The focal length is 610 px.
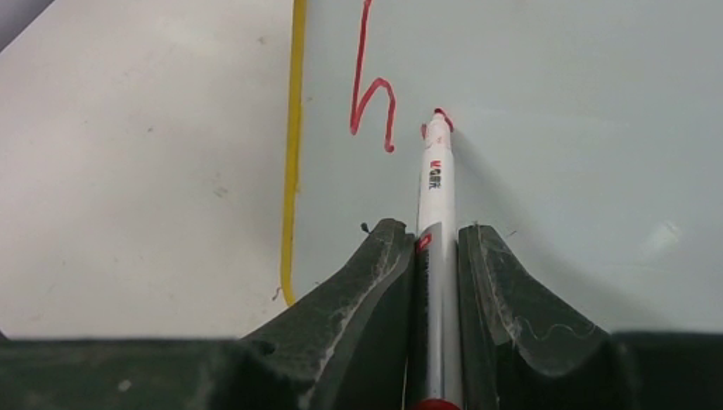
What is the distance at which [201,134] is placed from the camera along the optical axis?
419 millimetres

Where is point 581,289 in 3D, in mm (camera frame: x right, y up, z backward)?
(72, -27, -193)

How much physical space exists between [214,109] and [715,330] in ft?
1.117

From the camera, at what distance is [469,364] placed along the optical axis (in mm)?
94

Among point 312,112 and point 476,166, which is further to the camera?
point 312,112

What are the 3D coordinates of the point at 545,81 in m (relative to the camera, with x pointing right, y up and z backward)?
(0.056, 0.038, -0.180)

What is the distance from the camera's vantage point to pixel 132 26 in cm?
49.6

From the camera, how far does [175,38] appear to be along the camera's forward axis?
472 millimetres

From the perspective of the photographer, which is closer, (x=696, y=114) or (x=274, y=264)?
(x=696, y=114)

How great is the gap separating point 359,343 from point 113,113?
0.428 metres

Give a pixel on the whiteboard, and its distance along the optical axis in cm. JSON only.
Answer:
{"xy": [699, 134], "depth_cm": 15.3}

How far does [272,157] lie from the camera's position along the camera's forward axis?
0.390 m

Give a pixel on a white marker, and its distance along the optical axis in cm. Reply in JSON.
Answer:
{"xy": [438, 182], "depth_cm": 16.6}

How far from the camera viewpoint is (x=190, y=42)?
1.523 feet

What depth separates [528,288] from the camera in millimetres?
95

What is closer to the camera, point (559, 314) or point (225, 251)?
point (559, 314)

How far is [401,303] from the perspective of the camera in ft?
0.323

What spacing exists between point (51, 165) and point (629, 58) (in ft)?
1.350

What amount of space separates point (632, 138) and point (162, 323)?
0.939 ft
